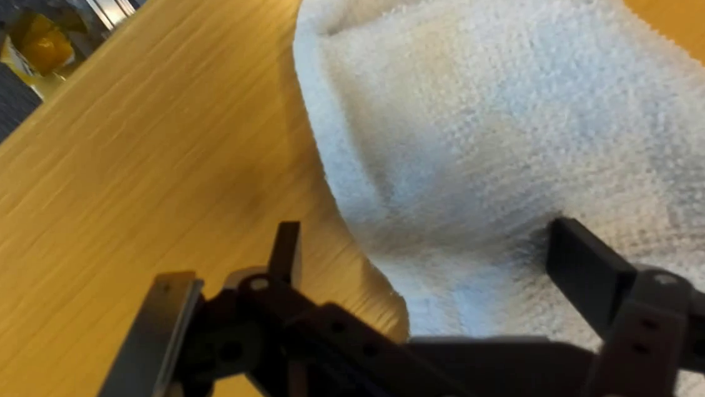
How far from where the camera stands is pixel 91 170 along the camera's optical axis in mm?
163

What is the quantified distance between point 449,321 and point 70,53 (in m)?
0.522

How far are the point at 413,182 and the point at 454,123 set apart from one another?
0.025 meters

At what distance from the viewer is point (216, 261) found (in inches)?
7.11

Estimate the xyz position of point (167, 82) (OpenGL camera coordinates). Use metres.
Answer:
(-0.066, 0.042, -0.162)

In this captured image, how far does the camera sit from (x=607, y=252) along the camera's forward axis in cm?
13.3

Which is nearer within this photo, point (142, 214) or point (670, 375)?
point (670, 375)

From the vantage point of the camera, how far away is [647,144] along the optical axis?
0.511ft

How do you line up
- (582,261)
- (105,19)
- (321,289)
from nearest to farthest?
(582,261) < (321,289) < (105,19)

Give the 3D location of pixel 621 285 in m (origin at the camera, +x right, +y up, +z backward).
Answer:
(0.072, -0.023, -0.125)

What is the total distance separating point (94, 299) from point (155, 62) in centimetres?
9.2

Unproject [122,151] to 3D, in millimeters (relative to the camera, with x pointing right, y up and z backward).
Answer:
(-83, 17, -164)

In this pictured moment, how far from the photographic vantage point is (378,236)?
0.561ft

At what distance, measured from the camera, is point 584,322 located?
0.545ft

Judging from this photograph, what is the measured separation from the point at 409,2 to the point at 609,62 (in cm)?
7.2

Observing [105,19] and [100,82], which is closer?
[100,82]

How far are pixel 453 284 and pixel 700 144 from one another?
0.306ft

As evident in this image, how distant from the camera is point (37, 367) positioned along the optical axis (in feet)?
0.570

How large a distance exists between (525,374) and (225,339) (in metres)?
0.068

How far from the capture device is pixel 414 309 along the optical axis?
17.7 cm

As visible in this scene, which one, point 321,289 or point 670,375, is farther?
point 321,289

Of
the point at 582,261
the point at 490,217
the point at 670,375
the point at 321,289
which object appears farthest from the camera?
the point at 321,289

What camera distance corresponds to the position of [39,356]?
173 mm
